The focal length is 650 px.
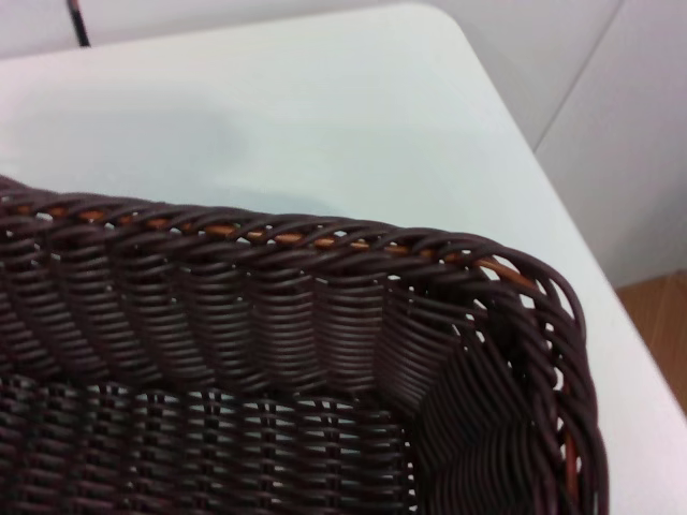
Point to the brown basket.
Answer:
(323,355)

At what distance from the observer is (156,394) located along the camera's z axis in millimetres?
331

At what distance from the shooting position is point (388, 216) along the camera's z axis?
0.414m
